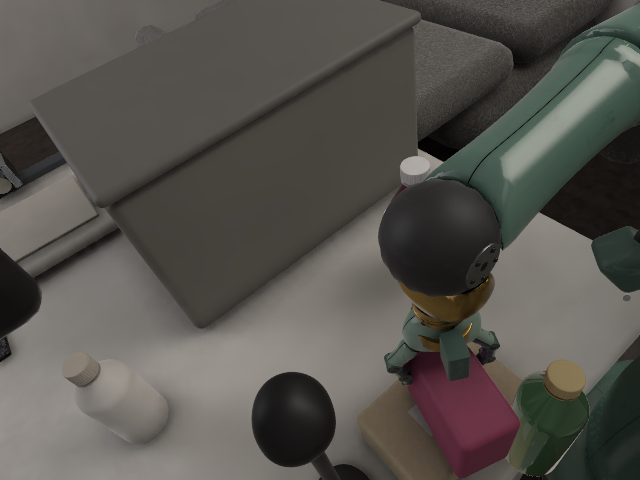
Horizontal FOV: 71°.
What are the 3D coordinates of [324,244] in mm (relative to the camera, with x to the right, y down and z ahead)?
(6, 6, 636)

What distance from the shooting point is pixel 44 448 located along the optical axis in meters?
0.512

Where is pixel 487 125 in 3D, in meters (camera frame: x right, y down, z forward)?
(0.566, -0.387, 1.526)

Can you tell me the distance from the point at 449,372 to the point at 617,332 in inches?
11.53

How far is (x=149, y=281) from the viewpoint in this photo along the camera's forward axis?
0.651 m

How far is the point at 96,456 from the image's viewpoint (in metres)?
0.495

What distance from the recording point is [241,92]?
46.7 centimetres

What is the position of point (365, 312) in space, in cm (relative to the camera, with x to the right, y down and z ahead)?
(5.6, 8.9, 55.2)

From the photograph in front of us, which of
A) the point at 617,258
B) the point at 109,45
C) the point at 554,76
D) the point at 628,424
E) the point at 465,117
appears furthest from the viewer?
the point at 109,45

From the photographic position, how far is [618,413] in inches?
30.34

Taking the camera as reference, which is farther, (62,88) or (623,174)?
(623,174)

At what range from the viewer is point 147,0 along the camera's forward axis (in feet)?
9.080

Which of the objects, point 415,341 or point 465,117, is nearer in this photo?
point 415,341

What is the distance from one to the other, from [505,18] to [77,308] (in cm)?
154.9

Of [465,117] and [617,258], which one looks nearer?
[617,258]

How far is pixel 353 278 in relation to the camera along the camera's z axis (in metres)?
0.589

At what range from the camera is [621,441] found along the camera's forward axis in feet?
2.478

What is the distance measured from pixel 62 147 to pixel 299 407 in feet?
1.248

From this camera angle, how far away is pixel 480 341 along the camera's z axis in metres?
0.344

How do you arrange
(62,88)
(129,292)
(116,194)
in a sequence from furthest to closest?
(129,292)
(62,88)
(116,194)

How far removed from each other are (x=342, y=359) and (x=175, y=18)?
9.933 ft

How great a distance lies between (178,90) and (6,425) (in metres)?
0.447

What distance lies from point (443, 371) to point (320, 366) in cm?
19.4
